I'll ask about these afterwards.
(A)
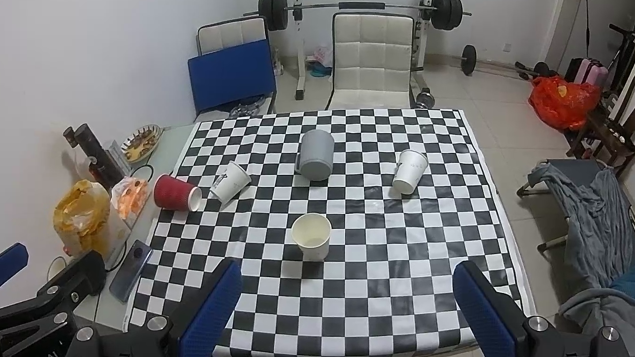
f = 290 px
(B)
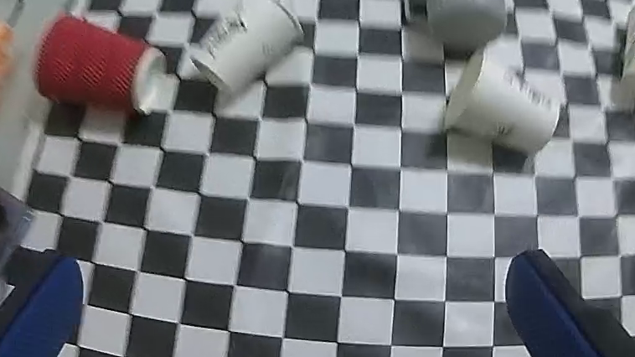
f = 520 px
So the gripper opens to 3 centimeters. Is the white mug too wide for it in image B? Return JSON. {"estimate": true}
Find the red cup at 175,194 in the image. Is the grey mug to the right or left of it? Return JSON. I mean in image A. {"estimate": "right"}
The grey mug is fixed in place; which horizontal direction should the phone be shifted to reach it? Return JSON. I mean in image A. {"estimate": "right"}
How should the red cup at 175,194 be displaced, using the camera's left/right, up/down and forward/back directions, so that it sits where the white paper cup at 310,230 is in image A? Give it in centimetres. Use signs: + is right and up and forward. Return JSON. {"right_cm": 34.6, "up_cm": -6.2, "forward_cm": -7.3}
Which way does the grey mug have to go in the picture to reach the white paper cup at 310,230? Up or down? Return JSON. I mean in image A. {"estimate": "down"}
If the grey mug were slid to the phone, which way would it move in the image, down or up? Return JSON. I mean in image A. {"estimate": "down"}
